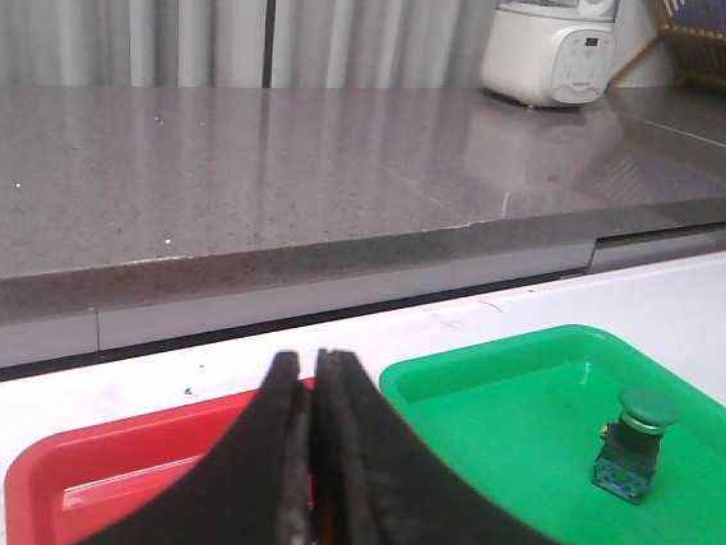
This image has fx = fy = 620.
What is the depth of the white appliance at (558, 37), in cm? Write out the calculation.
Real size ≈ 24.1 cm
Edge pixels: (492, 29), (614, 45)
Size in the image = √((614 - 492)² + (45 - 29)²) = 123 px
Distance = focal length × real size / size in the image = 620 × 24.1 / 123 = 121.5 cm
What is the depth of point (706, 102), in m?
1.446
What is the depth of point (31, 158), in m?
0.712
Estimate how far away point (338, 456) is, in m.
0.088
